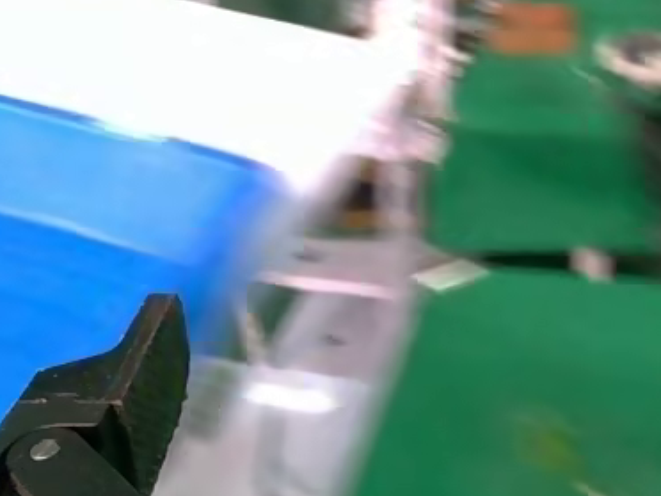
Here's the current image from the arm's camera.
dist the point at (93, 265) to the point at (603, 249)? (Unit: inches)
Approx. 45.5 inches.
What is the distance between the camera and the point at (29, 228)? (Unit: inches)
Approx. 18.7 inches.
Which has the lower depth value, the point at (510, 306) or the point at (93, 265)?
The point at (93, 265).
